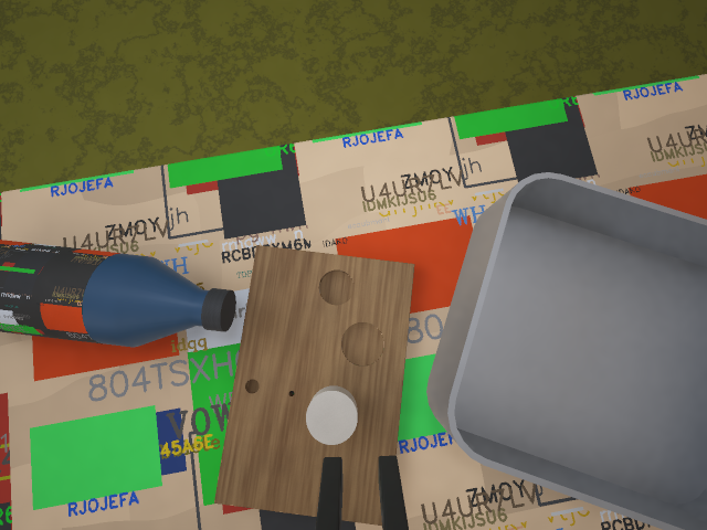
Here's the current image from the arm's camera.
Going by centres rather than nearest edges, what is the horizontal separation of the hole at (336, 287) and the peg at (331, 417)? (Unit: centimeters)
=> About 9.3 cm
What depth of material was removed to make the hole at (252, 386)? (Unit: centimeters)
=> About 0.6 cm
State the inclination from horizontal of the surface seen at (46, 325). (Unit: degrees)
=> About 43°
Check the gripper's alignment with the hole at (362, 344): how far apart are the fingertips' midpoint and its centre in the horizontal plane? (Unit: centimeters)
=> About 2.7 cm
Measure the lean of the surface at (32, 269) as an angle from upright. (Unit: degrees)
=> About 68°
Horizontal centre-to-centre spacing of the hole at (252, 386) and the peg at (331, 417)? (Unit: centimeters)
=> About 6.4 cm
